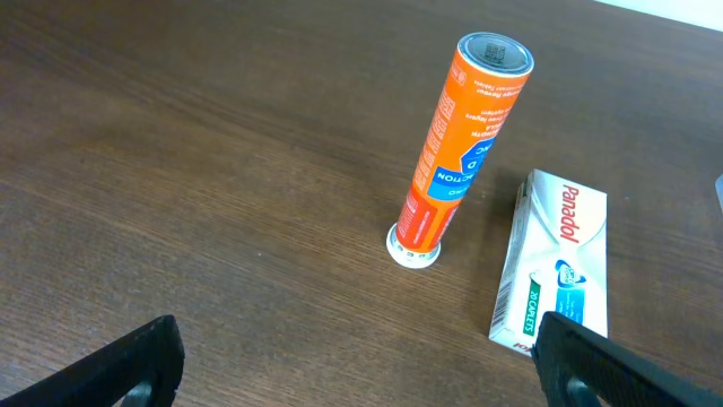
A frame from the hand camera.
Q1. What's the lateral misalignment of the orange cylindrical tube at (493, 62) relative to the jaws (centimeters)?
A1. For the orange cylindrical tube at (493, 62): 4.7 cm to the right.

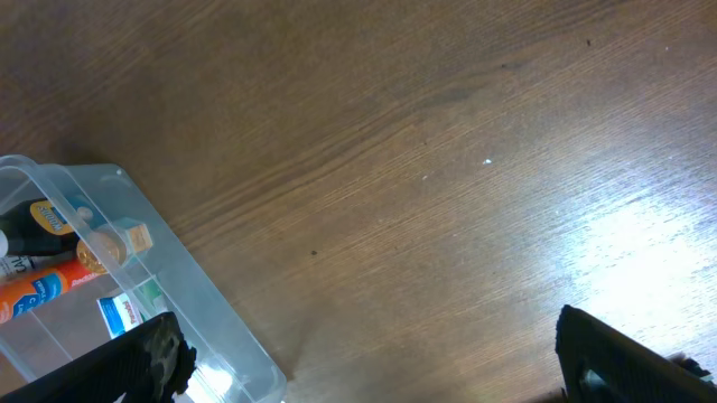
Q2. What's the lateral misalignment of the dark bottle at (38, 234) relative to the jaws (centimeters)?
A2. For the dark bottle at (38, 234): 27.1 cm to the left.

